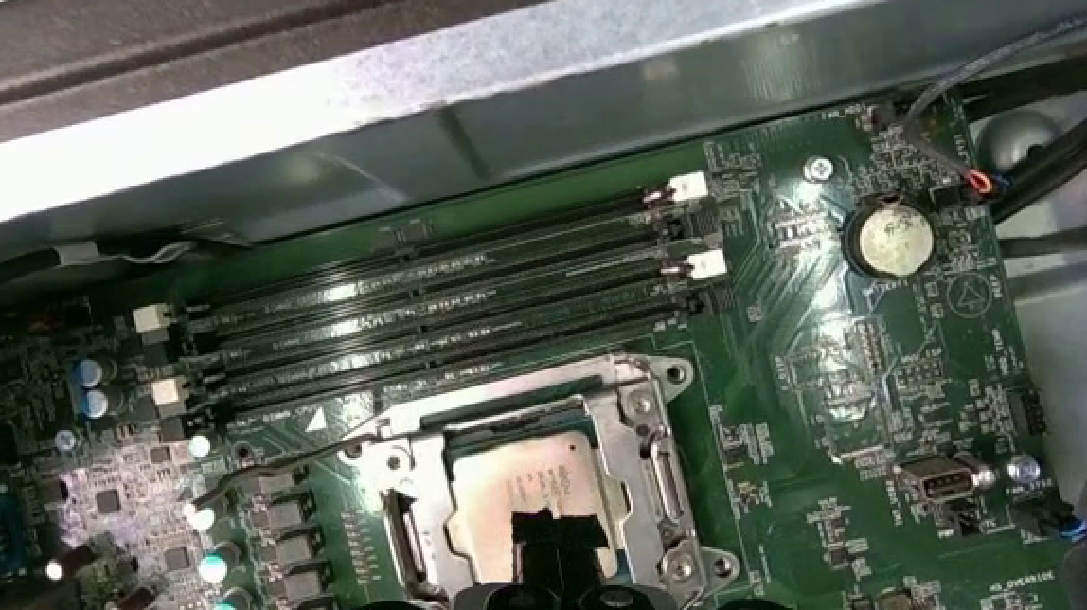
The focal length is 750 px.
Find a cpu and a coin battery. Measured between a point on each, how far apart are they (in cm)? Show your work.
Cpu: pixel (519, 474), depth ≈ 20.4 cm
Coin battery: pixel (890, 239), depth ≈ 20.2 cm
Gap in the image plane ≈ 11.9 cm
Depth gap = 20.4 - 20.2 = 0.2 cm
Total distance = √(gap in the image plane² + depth gap²) = √(11.9² + 0.2²) = 11.9 cm
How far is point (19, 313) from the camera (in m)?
0.218
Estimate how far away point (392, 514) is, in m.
0.208
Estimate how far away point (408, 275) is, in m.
0.212
